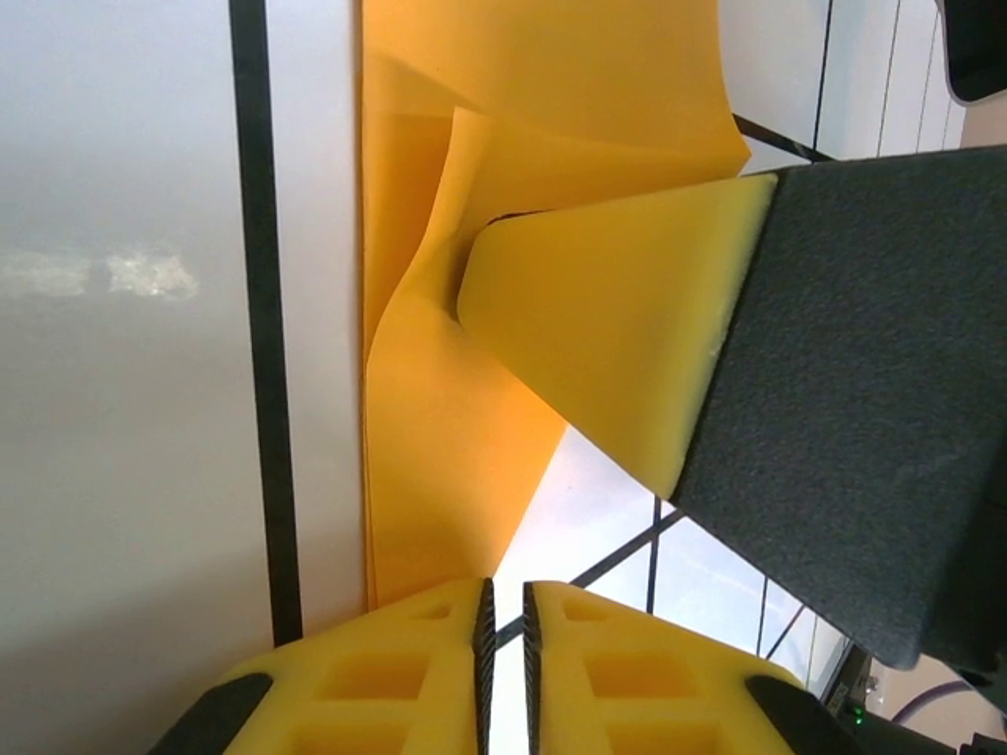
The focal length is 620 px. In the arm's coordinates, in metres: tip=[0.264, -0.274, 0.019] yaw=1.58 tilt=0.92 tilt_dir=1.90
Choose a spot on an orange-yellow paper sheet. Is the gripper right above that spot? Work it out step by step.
Orange-yellow paper sheet: pixel (509, 106)
Spot straight below the gripper: (460, 585)
Gap right in the image ≈ 0.011 m
Gap up in the image ≈ 0.074 m
Image right, in the arm's axes = (cos(yaw), sin(yaw)) = (cos(1.58), sin(1.58)) = (-0.009, 1.000)
Image up, in the arm's axes = (-sin(yaw), cos(yaw)) = (-1.000, -0.009)
Move = gap right · image right + gap up · image up = 0.011 · (-0.009, 1.000) + 0.074 · (-1.000, -0.009) = (-0.074, 0.010) m
Target = tip + move = (0.264, -0.274) + (-0.074, 0.010) = (0.190, -0.264) m
Length of the move = √((-0.074)² + 0.010²) = 0.075 m
Lined up (within 0.02 m)? 0.075 ≥ 0.02, so no
